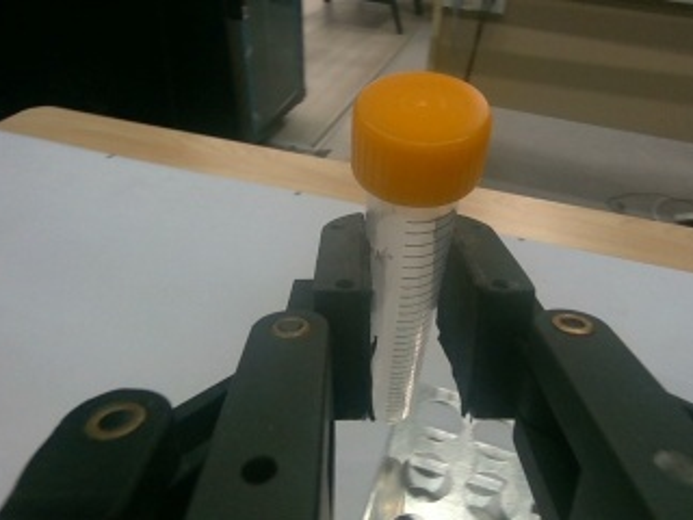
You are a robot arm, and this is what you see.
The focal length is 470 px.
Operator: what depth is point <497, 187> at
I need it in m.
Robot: approx. 1.724 m
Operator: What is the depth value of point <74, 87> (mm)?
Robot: approx. 1260 mm
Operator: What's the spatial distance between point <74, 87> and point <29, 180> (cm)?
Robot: approx. 99.6 cm
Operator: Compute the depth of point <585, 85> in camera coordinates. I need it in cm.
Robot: approx. 131.7 cm
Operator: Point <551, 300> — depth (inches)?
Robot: approx. 13.3 in
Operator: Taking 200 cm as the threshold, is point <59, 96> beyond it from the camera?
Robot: no
